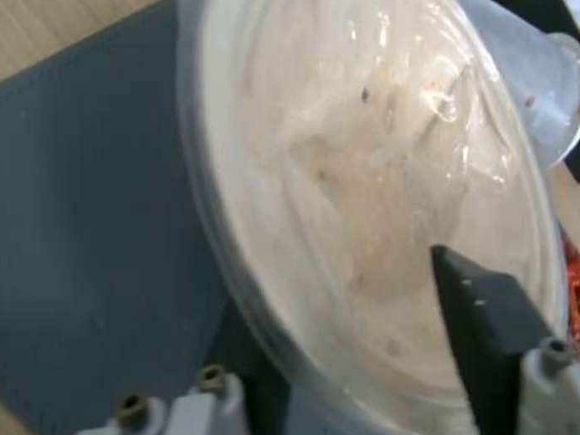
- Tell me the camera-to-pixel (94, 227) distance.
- Its depth is about 0.135 m.
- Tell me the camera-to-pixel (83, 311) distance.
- Its depth is about 0.124 m.
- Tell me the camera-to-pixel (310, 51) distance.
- Its depth is about 0.146 m.
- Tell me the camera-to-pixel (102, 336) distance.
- Its depth is about 0.125 m.
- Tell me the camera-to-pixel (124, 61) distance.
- Its depth is about 0.166 m.
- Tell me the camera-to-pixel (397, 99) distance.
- Its depth is about 0.184 m.
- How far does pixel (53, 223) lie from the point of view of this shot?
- It's roughly 0.129 m from the lens.
